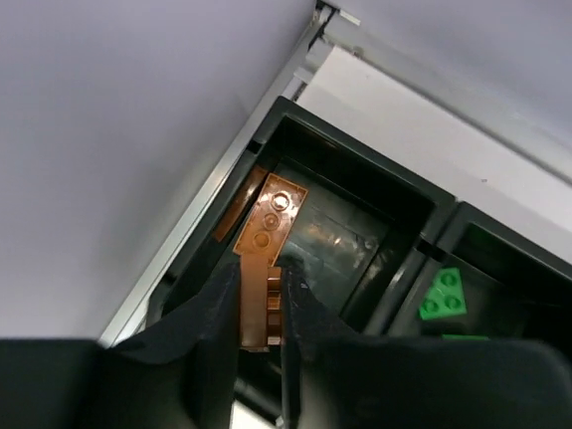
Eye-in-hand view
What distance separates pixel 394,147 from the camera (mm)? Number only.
303
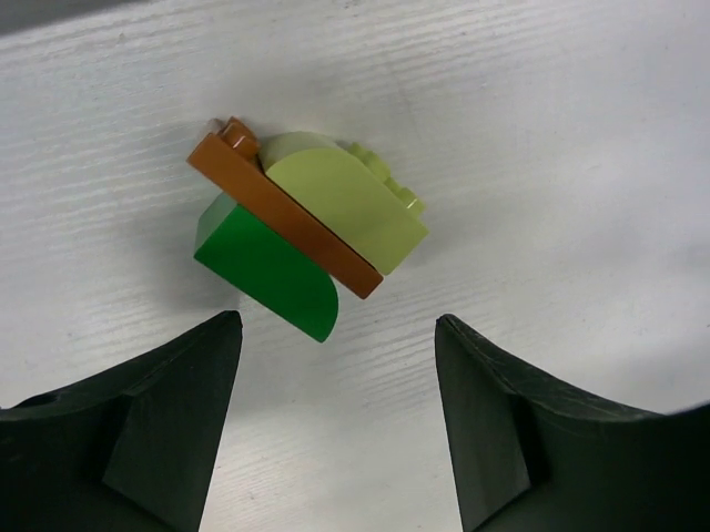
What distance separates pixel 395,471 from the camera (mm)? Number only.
217
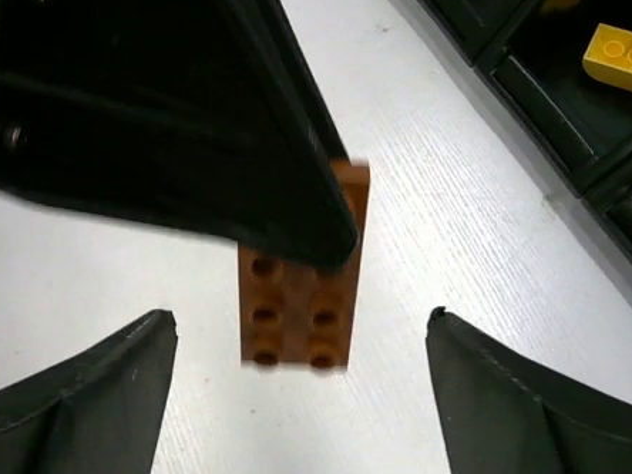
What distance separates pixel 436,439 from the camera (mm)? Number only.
347
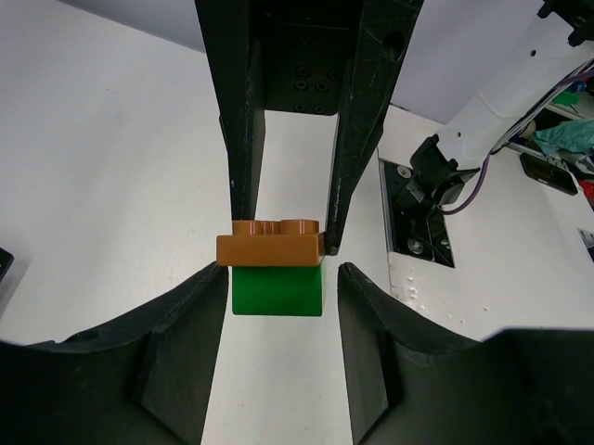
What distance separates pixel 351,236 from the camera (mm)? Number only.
551
